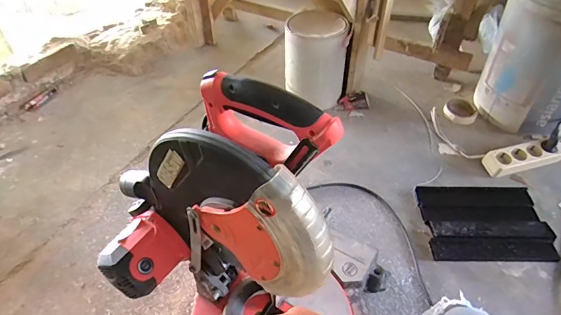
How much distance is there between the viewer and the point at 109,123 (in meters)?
1.092

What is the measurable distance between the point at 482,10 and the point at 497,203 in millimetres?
596

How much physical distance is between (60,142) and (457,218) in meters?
1.013

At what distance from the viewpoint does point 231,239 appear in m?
0.477

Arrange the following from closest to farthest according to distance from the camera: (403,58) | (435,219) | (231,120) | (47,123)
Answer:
1. (231,120)
2. (435,219)
3. (47,123)
4. (403,58)

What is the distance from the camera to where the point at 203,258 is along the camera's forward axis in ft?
2.007

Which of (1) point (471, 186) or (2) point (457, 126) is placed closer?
(1) point (471, 186)

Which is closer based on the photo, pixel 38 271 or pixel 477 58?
pixel 38 271

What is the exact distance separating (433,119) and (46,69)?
1159 mm

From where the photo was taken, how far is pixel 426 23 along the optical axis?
148.9 cm

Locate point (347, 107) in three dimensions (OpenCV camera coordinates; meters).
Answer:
(0.200, -0.148, 1.148)

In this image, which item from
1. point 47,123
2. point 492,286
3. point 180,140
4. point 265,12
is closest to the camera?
point 180,140

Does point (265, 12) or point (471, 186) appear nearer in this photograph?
point (471, 186)

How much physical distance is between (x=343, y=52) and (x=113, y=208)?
2.319ft

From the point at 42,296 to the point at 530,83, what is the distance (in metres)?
1.173

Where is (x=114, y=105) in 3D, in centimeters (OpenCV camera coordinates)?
(-49.8, -15.5, 114.8)

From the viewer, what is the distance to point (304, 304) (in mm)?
676

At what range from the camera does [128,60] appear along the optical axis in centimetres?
123.1

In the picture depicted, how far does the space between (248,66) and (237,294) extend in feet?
2.794

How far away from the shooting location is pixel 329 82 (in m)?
1.095

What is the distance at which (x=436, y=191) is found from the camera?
2.928ft

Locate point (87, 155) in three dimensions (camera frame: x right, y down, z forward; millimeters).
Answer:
(-502, -5, 996)

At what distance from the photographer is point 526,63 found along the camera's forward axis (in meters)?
0.921
